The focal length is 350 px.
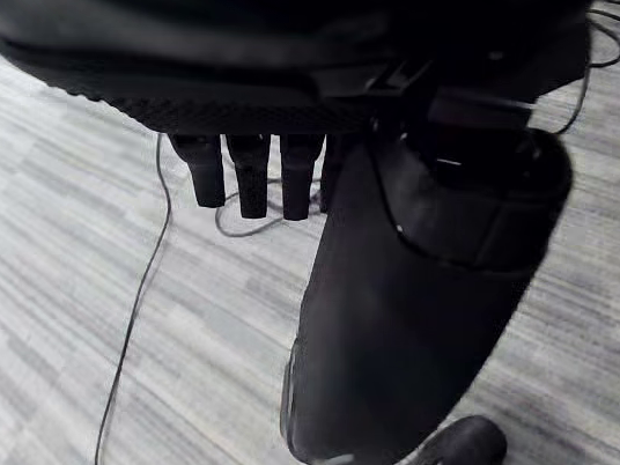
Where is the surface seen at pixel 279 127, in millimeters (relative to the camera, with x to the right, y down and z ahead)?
(-7, -24, 81)

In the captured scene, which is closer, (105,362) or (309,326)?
(309,326)

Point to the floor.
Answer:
[23, 296]

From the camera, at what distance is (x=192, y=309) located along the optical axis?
2.288 ft

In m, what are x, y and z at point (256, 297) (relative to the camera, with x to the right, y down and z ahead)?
(-0.105, 0.126, 0.670)

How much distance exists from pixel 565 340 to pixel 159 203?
826 mm

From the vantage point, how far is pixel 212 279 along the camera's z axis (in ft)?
2.322

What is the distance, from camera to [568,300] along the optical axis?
570 mm

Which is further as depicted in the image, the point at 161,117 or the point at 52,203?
the point at 52,203

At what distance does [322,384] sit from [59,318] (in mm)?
898

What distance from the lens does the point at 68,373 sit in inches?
28.40

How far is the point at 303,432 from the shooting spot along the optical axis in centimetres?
10.7

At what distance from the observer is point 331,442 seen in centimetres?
10.1

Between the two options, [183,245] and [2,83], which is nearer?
[183,245]

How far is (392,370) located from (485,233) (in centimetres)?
3.8

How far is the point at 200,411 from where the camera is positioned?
2.058 feet

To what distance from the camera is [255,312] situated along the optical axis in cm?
66.0
